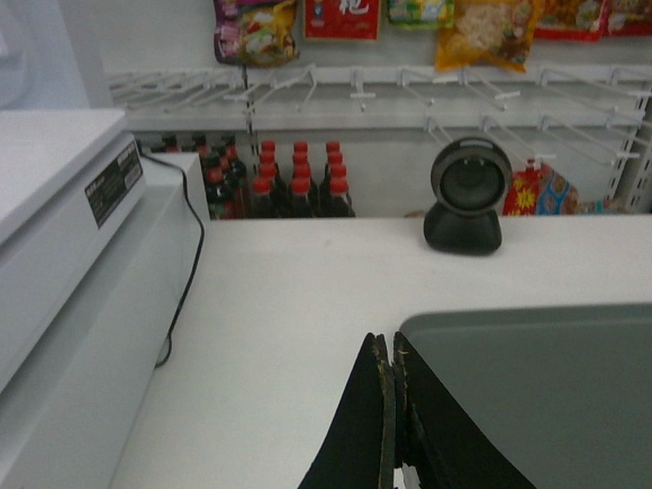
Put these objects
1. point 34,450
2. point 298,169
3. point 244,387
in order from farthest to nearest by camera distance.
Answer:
1. point 298,169
2. point 244,387
3. point 34,450

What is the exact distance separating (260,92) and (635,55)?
2.600ft

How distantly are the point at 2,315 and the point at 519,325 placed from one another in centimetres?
40.4

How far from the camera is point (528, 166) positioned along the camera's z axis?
3.345 feet

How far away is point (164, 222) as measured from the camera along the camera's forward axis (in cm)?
42.3

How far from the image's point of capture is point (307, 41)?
2.979 ft

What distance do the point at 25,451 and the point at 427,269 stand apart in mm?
407

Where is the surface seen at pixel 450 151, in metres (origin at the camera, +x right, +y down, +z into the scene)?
(0.141, -0.106, 0.512)

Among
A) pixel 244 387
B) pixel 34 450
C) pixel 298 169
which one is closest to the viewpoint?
pixel 34 450

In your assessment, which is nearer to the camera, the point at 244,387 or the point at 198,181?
the point at 244,387

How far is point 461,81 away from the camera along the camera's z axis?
933mm

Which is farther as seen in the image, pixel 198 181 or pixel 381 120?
pixel 381 120

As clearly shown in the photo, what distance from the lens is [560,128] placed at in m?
1.010

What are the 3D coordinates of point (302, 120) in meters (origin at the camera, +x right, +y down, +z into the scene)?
(-0.049, -0.269, 0.991)

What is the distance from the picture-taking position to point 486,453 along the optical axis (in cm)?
6.6

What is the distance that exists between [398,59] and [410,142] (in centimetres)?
18.3

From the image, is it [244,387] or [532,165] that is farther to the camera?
[532,165]

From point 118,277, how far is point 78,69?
253 mm

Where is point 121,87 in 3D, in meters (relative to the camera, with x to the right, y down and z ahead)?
(-0.419, -0.325, 0.949)

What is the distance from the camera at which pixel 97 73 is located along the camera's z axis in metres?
0.495

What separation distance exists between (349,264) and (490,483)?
0.475m

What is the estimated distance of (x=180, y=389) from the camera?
382 millimetres

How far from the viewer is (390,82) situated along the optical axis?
94.4 cm
